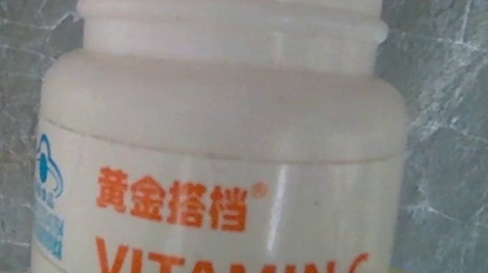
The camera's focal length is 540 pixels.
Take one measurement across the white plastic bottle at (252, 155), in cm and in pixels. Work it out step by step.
True size ~ 4.1 cm
Endpoints: (39, 145), (400, 163)
Apparent size = sqrt((400 - 39)**2 + (163 - 145)**2) = 361 px
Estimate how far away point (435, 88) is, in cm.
11.2
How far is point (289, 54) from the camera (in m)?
0.055
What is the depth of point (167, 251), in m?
0.053
